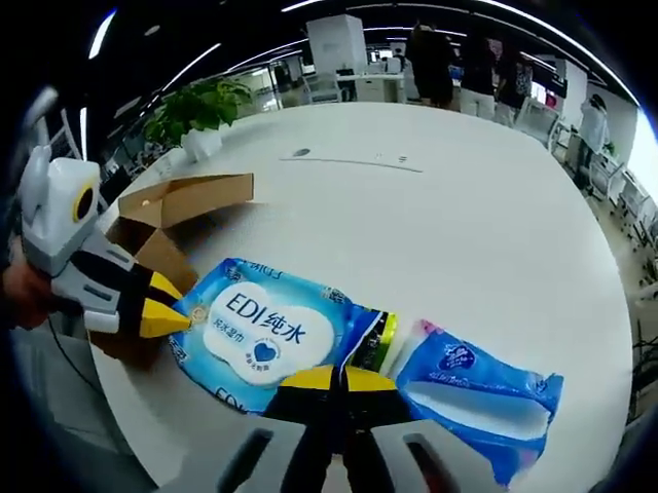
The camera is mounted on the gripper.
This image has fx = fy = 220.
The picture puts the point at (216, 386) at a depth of 11.9 centimetres.
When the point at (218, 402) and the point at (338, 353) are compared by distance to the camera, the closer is the point at (338, 353).
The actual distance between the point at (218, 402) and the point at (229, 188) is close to 25.3 centimetres.
